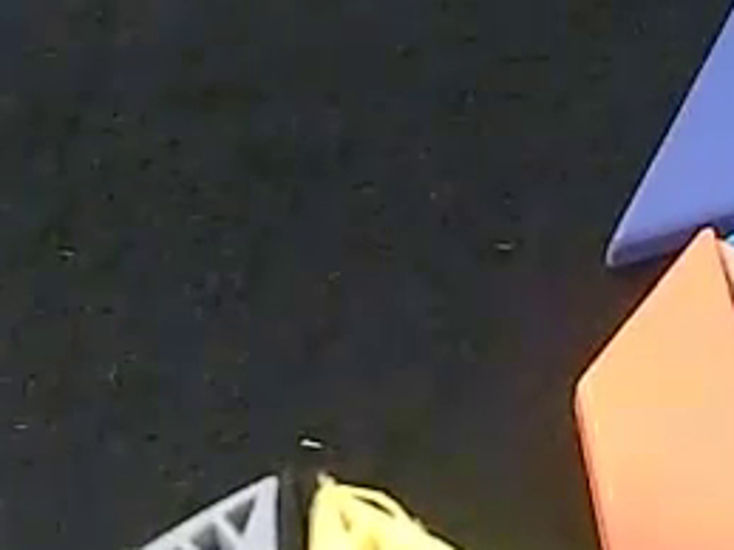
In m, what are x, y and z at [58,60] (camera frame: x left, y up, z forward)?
(0.055, 0.038, 0.232)

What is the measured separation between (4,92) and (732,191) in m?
0.12

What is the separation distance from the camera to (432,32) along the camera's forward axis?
228 millimetres

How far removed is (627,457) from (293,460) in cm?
4.8

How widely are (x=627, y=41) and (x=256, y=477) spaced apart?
0.326 ft

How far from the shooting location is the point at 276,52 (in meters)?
0.23

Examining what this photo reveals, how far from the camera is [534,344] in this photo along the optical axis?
0.637 feet

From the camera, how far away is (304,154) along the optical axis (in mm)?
216

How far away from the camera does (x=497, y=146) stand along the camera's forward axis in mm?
214

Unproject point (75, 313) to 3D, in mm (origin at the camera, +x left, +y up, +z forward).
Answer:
(46, -6, 203)

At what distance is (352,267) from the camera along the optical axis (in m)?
0.20

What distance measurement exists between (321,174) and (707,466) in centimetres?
7.9

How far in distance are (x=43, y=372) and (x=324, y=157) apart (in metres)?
0.06

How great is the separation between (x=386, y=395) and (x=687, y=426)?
0.04 m

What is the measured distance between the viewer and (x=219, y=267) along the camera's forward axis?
0.21 m

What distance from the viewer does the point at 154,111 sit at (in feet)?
0.73

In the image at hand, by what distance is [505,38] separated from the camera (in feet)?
0.74

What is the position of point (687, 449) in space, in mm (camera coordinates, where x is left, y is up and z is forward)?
(-43, -24, 174)
